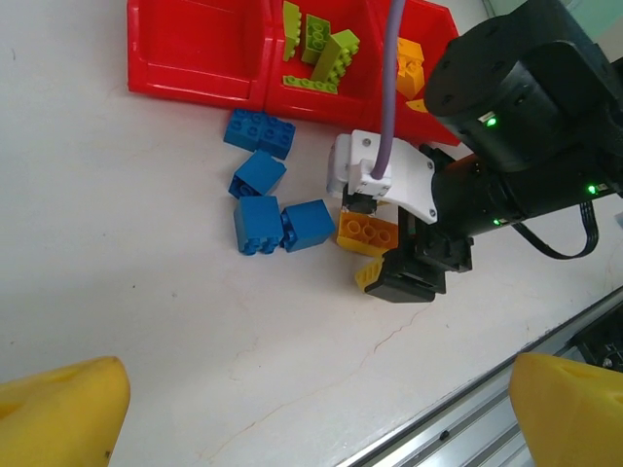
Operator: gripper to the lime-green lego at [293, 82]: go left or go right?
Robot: left
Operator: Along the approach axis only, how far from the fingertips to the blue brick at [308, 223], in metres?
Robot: 0.231 metres
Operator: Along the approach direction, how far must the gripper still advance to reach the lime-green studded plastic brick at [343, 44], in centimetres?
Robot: 37.0 centimetres
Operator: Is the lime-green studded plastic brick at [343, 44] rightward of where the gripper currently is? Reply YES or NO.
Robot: YES
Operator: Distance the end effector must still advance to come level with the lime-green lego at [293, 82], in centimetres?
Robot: 36.1 centimetres
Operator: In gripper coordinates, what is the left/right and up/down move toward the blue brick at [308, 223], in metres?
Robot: left by 0.007 metres and down by 0.063 metres
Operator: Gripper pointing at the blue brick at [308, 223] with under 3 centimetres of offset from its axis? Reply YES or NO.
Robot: NO
